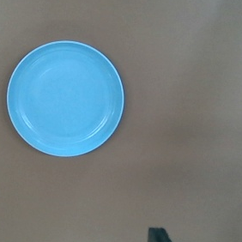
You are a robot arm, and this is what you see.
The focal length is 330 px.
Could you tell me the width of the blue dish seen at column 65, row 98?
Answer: 0.203 metres
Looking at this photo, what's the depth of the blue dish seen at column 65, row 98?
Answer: 0.585 metres
